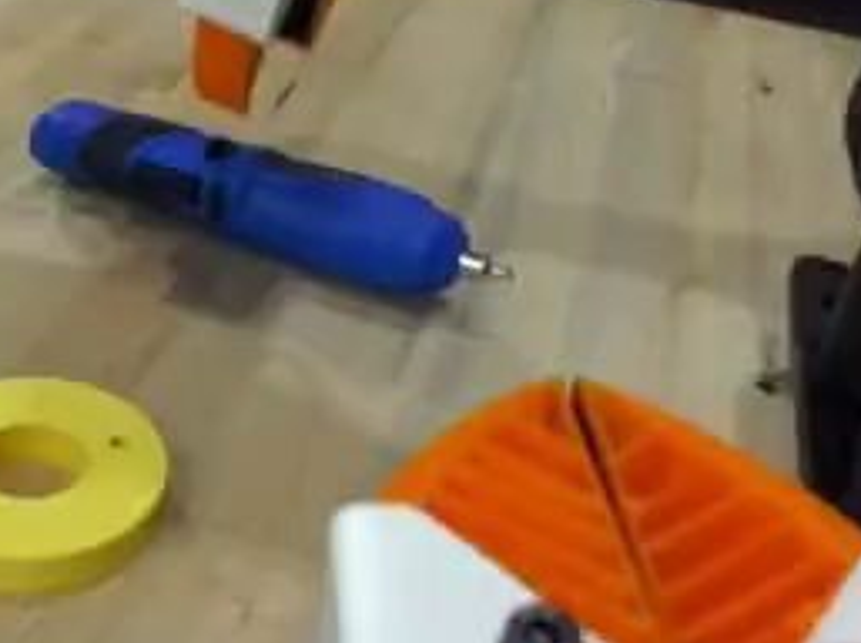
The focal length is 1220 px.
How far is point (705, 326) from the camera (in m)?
0.539
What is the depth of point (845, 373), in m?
0.465
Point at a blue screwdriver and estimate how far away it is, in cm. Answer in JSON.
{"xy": [340, 222], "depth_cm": 50.7}
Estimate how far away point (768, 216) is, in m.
0.634
